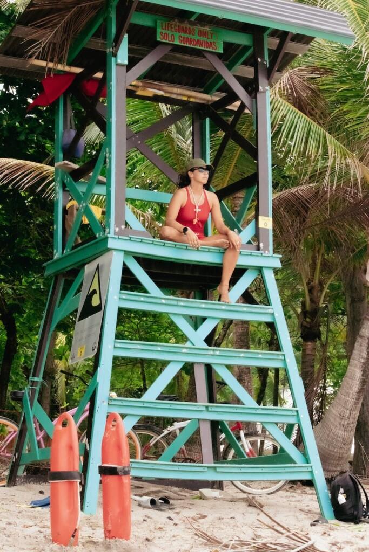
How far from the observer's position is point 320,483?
8891mm

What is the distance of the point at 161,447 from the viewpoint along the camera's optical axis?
12680 millimetres

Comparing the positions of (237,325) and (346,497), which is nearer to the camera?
(346,497)

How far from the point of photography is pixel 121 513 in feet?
20.2

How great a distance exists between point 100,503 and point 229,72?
523 cm

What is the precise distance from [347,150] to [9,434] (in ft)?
21.8

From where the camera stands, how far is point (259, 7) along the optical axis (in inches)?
364

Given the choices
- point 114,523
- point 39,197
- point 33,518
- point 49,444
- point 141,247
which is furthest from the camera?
point 39,197

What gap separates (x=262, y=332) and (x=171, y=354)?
17.3 m

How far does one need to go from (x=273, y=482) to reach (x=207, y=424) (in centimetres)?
311

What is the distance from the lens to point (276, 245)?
15250 millimetres

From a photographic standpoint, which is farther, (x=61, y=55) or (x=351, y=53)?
(x=351, y=53)

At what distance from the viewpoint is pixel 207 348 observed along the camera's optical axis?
29.0 feet

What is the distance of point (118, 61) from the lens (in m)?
9.09

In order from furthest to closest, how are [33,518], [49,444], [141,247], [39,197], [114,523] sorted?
[39,197], [49,444], [141,247], [33,518], [114,523]

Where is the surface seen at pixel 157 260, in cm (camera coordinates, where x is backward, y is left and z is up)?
(-987, 33, 19)

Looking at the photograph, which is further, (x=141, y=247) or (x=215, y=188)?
(x=215, y=188)

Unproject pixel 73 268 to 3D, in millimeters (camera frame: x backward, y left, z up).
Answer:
(-10211, 1390, 91)

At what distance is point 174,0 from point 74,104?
5.80 meters

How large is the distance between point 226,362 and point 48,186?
6.77 meters

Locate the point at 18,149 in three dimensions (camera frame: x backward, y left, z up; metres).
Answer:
(-14.32, 2.92, 2.22)

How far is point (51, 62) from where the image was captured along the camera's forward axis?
33.8 ft

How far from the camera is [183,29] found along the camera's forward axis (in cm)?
960
